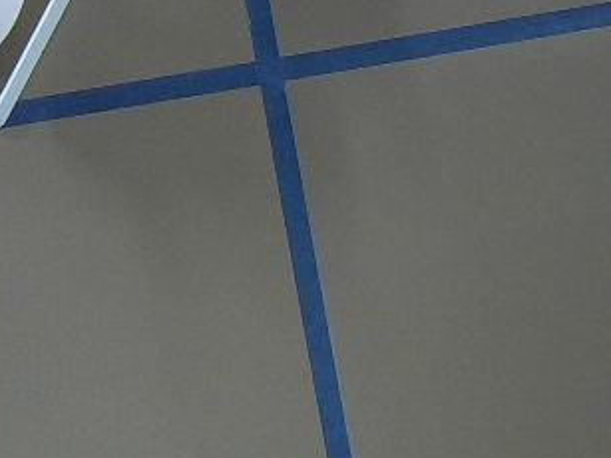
How far is pixel (420, 387) from pixel (337, 425) in cm? -> 3.8
How far is pixel (82, 425) from pixel (397, 373) in cm? -> 12.9
How far is pixel (315, 216) from pixel (200, 54) in cm? -> 8.0
